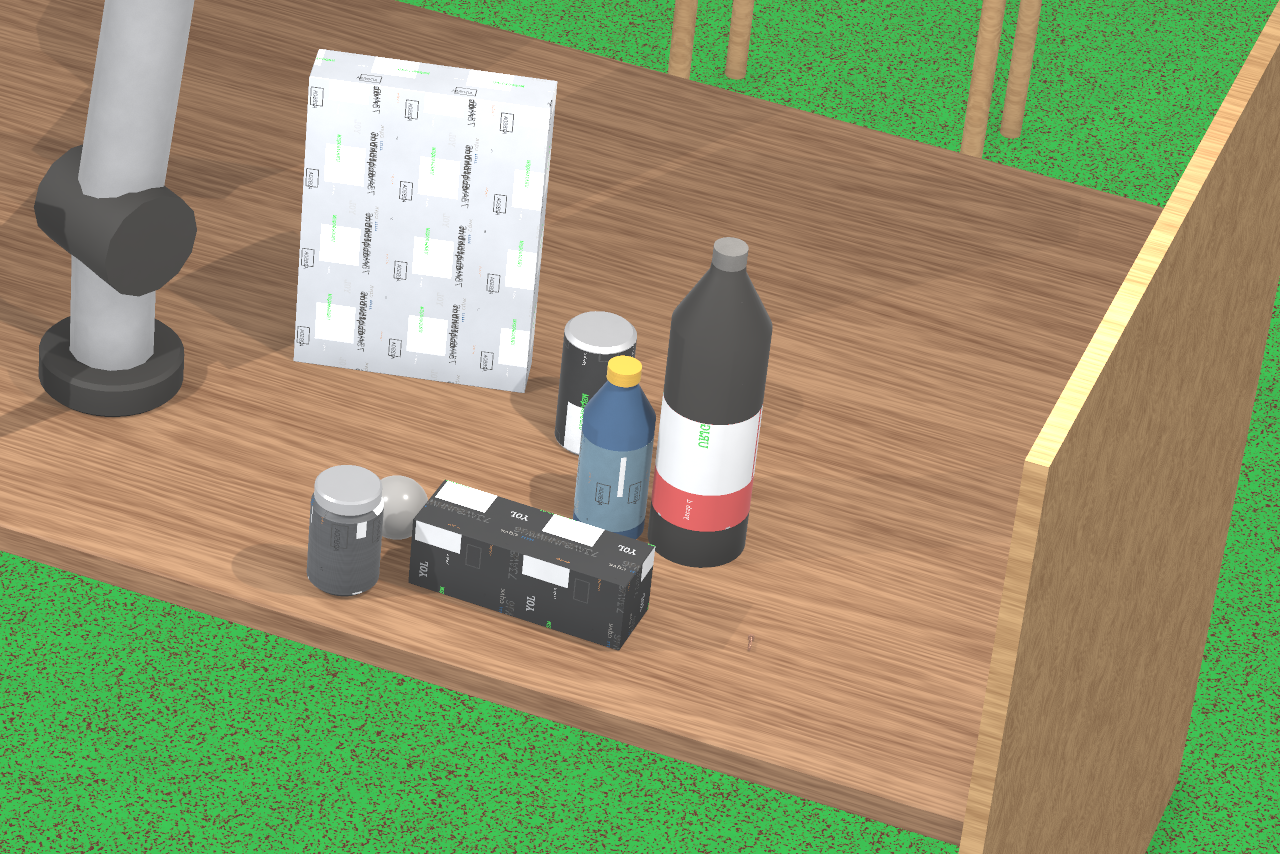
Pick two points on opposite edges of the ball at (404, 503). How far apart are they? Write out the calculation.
True span ≈ 5.5 cm
Opposite edges: (404, 476), (405, 538)
Span in the image = √((405 − 404)² + (538 − 476)²) = 62 px
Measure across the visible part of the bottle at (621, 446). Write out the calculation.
True span ≈ 6.4 cm
Opposite edges: (580, 442), (652, 449)
Span in the image = √((652 − 580)² + (449 − 442)²) = 72 px
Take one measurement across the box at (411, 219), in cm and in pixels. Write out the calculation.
True span ≈ 22.1 cm
Opposite edges: (302, 210), (543, 232)
Span in the image = √((543 − 302)² + (232 − 210)²) = 242 px
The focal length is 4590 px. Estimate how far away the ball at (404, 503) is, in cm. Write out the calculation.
Distance = focal length × true span / span in the image = 4590 × 5.5 / 62 = 407.2 cm
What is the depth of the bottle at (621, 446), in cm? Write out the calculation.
Distance = focal length × true span / span in the image = 4590 × 6.4 / 72 = 408.0 cm
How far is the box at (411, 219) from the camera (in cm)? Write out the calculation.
Distance = focal length × true span / span in the image = 4590 × 22.1 / 242 = 419.2 cm
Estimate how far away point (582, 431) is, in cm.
404.6
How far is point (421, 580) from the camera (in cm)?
400.6
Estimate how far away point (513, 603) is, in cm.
397.9
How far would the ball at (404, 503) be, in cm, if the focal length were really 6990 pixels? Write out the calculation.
Distance = focal length × true span / span in the image = 6990 × 5.5 / 62 = 620.1 cm
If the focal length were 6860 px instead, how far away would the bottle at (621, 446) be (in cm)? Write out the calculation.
Distance = focal length × true span / span in the image = 6860 × 6.4 / 72 = 609.8 cm
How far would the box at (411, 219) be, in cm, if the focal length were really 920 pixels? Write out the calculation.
Distance = focal length × true span / span in the image = 920 × 22.1 / 242 = 84.0 cm
